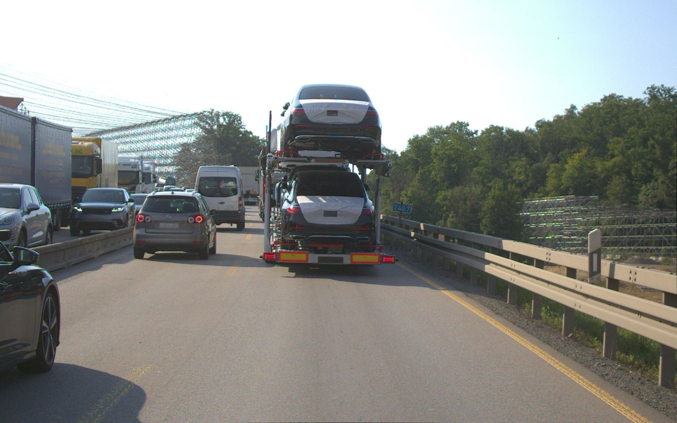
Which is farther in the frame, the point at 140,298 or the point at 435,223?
the point at 435,223

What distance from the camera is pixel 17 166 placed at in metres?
35.9

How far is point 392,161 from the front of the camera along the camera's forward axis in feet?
77.6

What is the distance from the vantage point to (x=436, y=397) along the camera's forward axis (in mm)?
9121

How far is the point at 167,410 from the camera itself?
8.48 meters

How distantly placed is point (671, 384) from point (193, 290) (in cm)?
964

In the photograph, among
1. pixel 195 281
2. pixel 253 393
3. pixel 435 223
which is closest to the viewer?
pixel 253 393

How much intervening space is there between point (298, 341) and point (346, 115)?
411 inches

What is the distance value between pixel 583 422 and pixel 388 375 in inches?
95.0

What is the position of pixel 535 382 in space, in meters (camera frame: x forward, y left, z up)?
(9.90, -1.63, -1.43)

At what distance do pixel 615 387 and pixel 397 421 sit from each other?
2.44 metres

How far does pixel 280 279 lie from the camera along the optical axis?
22066 mm

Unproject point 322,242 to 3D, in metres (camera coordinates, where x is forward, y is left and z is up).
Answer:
(24.06, 0.28, -0.70)

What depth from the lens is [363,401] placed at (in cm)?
899

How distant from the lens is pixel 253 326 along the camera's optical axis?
1395 centimetres

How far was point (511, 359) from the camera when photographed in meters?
11.4

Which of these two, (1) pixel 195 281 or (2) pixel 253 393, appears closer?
(2) pixel 253 393

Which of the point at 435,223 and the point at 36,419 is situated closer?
the point at 36,419

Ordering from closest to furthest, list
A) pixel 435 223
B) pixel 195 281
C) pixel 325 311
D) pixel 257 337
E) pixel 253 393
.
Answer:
pixel 253 393 → pixel 257 337 → pixel 325 311 → pixel 195 281 → pixel 435 223

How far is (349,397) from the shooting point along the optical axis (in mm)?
9083

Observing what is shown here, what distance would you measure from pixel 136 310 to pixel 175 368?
523 cm

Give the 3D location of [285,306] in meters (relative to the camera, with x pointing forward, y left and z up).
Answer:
(16.51, 0.69, -1.35)

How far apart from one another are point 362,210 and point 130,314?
27.0 ft
